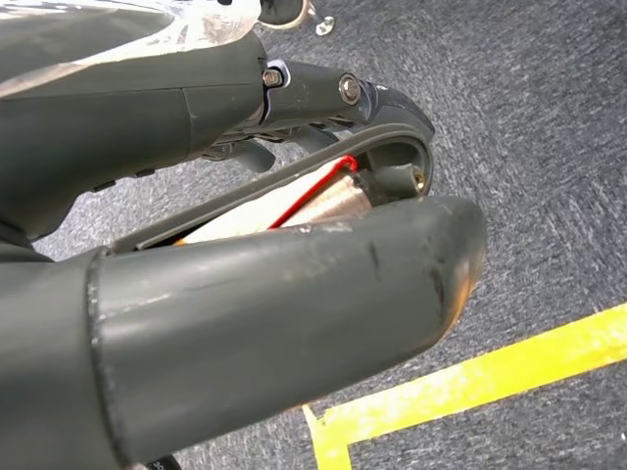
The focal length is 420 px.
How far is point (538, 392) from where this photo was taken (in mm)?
499

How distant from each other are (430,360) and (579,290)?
0.677ft

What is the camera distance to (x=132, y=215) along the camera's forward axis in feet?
3.349

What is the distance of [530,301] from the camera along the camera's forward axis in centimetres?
53.2

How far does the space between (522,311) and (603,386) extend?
114 mm

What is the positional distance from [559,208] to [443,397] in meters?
0.291

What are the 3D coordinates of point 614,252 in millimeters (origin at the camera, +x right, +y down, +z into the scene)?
(361, 21, 499)

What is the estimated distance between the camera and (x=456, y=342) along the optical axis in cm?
56.7

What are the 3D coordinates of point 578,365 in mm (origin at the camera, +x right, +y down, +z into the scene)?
(308, 152, 485)

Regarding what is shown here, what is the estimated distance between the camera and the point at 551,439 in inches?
18.84

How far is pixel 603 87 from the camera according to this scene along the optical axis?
22.15 inches

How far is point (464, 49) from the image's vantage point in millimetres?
697

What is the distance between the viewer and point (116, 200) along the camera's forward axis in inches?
42.54

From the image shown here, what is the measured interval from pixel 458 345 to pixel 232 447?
406mm

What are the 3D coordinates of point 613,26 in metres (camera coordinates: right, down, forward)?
(0.422, -0.293, 0.582)

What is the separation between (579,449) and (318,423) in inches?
13.25

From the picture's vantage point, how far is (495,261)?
567 millimetres

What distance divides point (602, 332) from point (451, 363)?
18.1 cm
